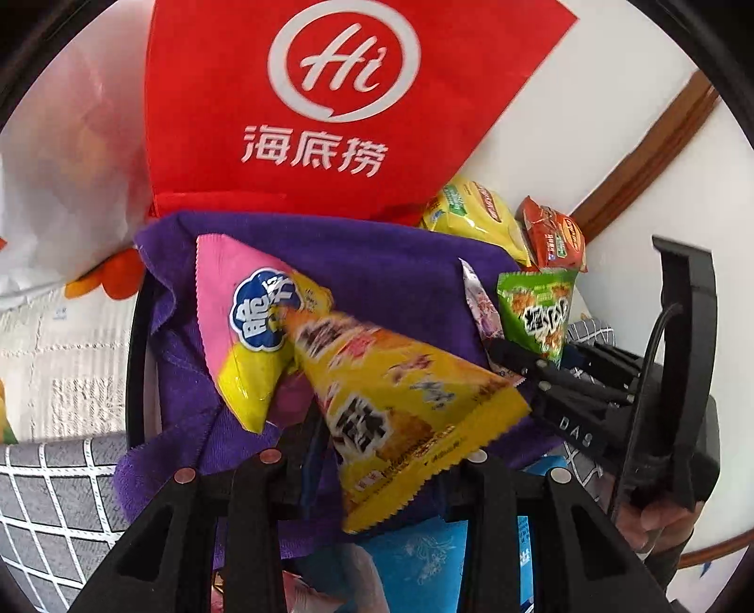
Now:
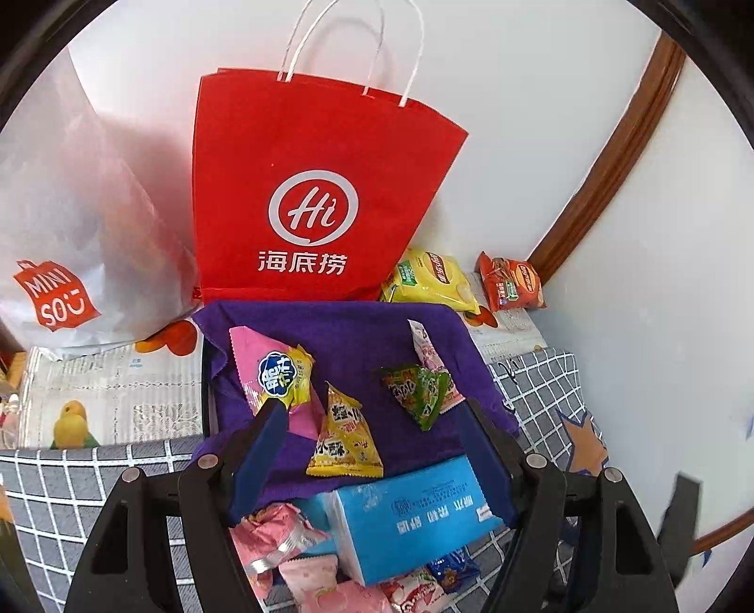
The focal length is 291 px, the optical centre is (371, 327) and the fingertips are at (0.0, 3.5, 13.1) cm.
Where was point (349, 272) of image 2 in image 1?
[387, 175]
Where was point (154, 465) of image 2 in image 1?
[73, 479]
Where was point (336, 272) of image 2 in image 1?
[366, 172]
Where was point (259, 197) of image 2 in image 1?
[257, 30]
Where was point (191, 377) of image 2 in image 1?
[126, 336]
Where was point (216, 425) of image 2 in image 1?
[157, 416]
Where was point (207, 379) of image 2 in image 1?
[144, 337]
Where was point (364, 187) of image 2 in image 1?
[430, 40]
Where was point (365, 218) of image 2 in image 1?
[426, 89]
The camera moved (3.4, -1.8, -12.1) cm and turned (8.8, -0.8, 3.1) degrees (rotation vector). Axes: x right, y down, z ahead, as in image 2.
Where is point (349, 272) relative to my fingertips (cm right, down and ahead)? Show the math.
Match in image 1: (387, 175)
Lens distortion: too large to triangulate
Depth ≈ 32.8 cm
Right of the camera = (x - centre x) · depth / focal length = (349 - 371) · 32.8 / 291 = -2.5 cm
Down from the camera = (y - centre y) · depth / focal length = (272 - 327) · 32.8 / 291 = -6.2 cm
Offset = (right, down, depth) - fingertips = (-2.5, -6.2, 32.8) - (0.0, 3.5, 13.1) = (-2.5, -9.7, 19.7) cm
Between the fingers? no
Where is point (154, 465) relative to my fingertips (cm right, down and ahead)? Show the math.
Match in image 1: (73, 479)
Lens distortion: too large to triangulate
Depth ≈ 18.7 cm
Right of the camera ≈ -19.9 cm
Down from the camera ≈ 12.6 cm
Offset = (right, down, depth) - fingertips = (-19.9, 12.6, 18.7) - (0.0, 3.5, 13.1) = (-19.9, 9.1, 5.6) cm
Between the fingers? no
